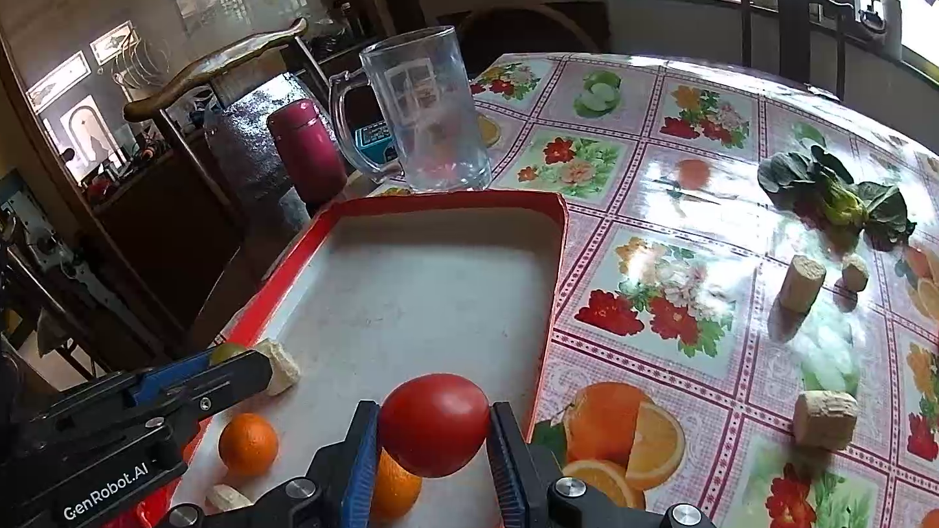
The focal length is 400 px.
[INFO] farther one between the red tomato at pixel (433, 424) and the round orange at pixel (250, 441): round orange
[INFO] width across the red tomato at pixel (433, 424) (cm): 3
